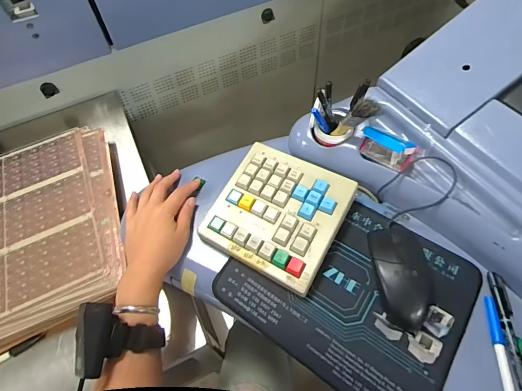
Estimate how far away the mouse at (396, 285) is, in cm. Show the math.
Edge pixels: (390, 224), (416, 332)
Physical size ≈ 12.9 cm
Size in pixels = √((416 - 390)² + (332 - 224)²) = 111 px
Focal length ≈ 360 px
Depth = focal length × physical size / size in pixels = 360 × 12.9 / 111 = 41.8 cm
